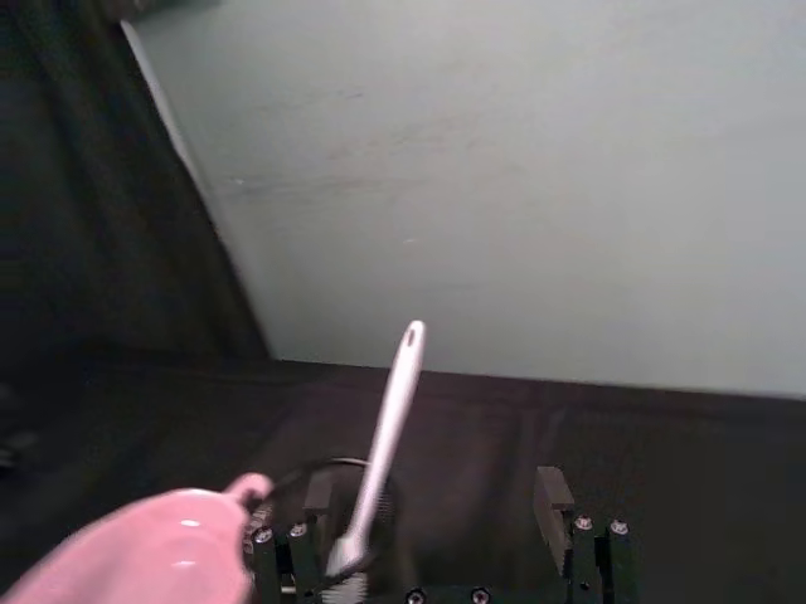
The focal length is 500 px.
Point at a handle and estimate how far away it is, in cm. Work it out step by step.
Location: (401, 384)
Edge pixels: (356, 537), (420, 321)
Size in the image = √((420 − 356)² + (537 − 321)²) = 225 px
Real size ≈ 13.3 cm
Distance = focal length × real size ÷ size in the image = 500 × 13.3 ÷ 225 = 29.6 cm
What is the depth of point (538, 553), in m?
0.345
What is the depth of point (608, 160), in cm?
63.9
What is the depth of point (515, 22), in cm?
60.4
